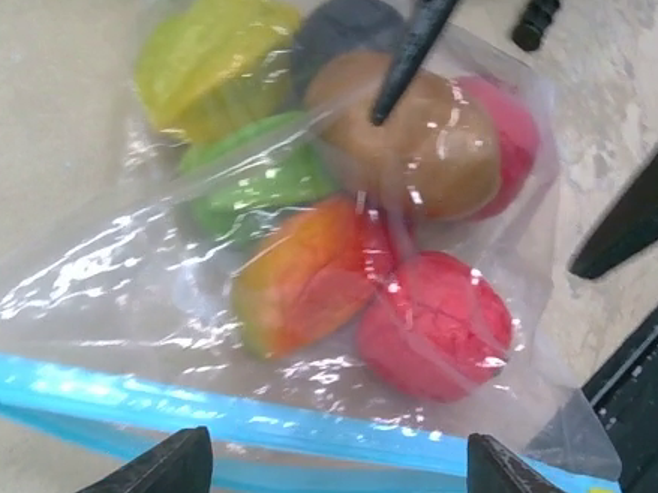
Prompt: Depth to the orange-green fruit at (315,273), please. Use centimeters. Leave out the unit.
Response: 26.8

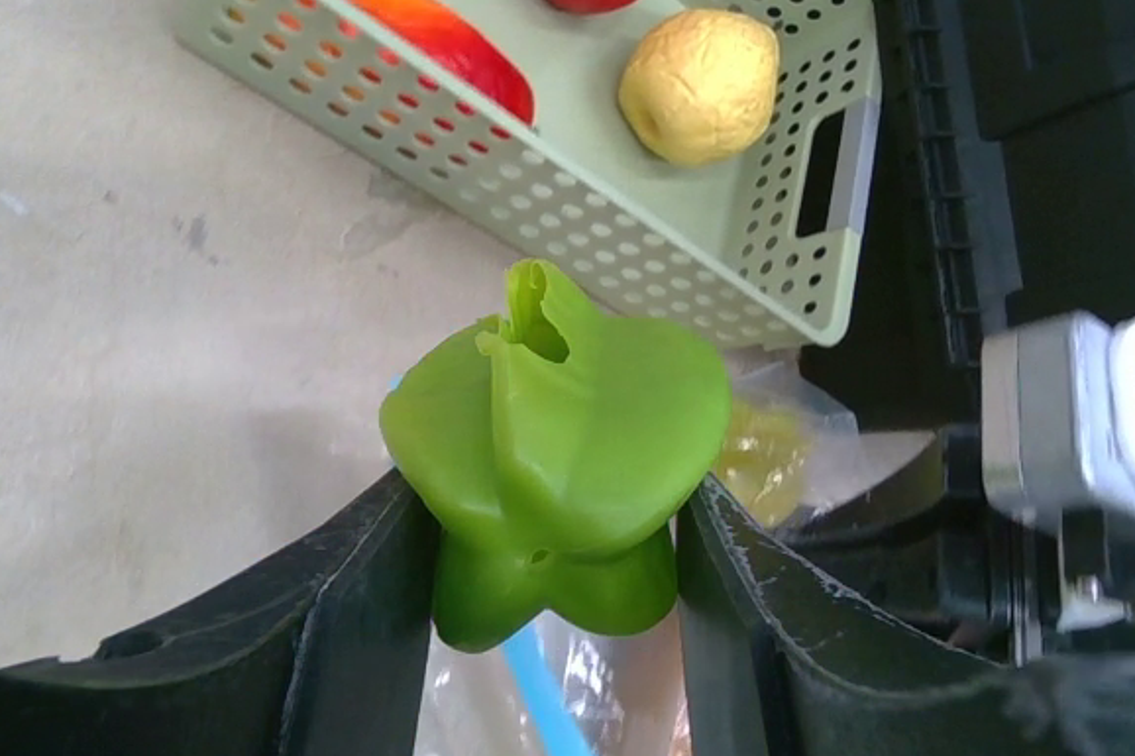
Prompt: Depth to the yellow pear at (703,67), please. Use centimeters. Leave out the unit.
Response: 38.1

